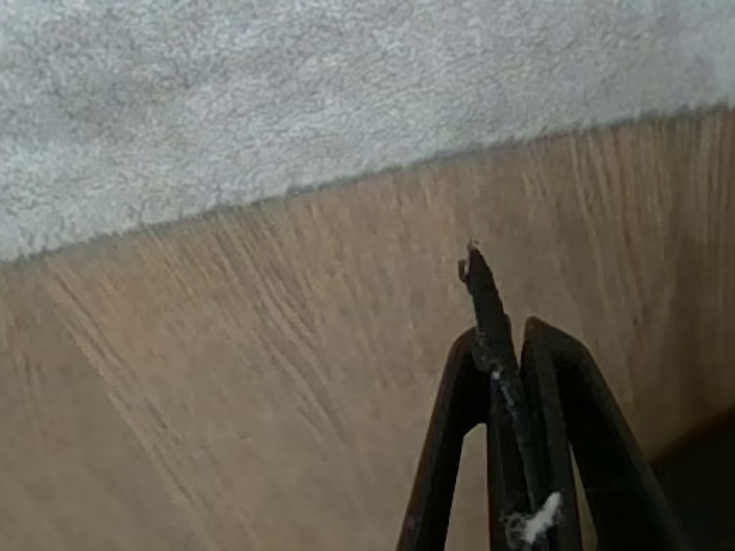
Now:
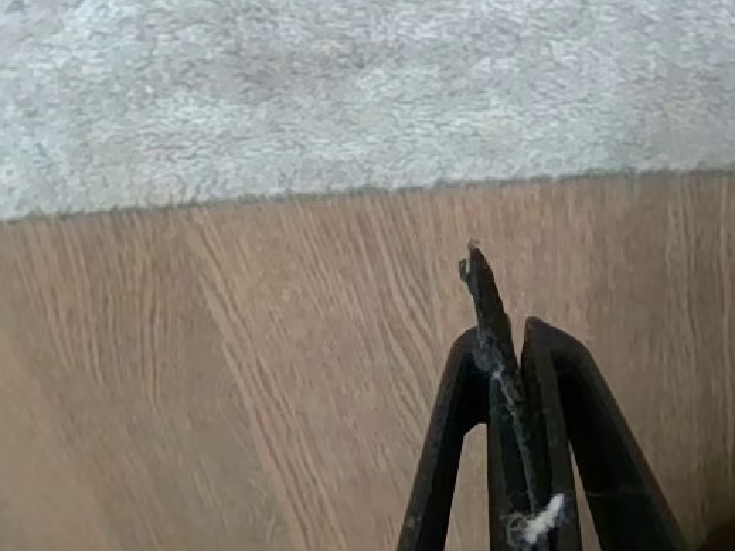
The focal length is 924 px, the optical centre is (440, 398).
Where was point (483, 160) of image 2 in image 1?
[330, 160]
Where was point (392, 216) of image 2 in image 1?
[252, 230]
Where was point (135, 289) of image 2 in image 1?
[3, 350]
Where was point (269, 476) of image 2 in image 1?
[183, 512]
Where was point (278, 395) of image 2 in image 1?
[174, 430]
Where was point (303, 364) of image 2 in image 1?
[193, 394]
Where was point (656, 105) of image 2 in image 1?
[489, 78]
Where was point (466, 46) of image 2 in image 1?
[289, 49]
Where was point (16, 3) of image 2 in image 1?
out of view
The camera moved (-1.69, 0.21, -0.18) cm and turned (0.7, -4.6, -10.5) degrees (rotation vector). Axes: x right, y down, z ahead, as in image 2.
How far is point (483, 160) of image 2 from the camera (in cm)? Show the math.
Same point in image 1: (330, 160)
Lens distortion: small
With the camera's turn undone = (330, 160) rotated by (-0.7, 4.6, 10.5) degrees = (448, 164)
Disparity in x = 448 - 483 = -35 px
Pixels from centre = 448 - 440 = 8 px
Depth = (focal length · move right - pixels from centre · move ahead) / disparity = (924 · (-1.69) - 8 · (-0.18)) / (-35) = (-1561.56 - (-1.44)) / (-35) = -1560.12 / (-35) = 44.6 cm
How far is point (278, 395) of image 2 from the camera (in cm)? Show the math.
Same point in image 1: (174, 430)
Lens distortion: small
With the camera's turn undone = (174, 430) rotated by (-0.7, 4.6, 10.5) degrees = (250, 399)
Disparity in x = 250 - 278 = -28 px
Pixels from centre = 250 - 440 = -190 px
Depth = (focal length · move right - pixels from centre · move ahead) / disparity = (924 · (-1.69) - (-190) · (-0.18)) / (-28) = (-1561.56 - 34.2) / (-28) = -1595.76 / (-28) = 57.0 cm
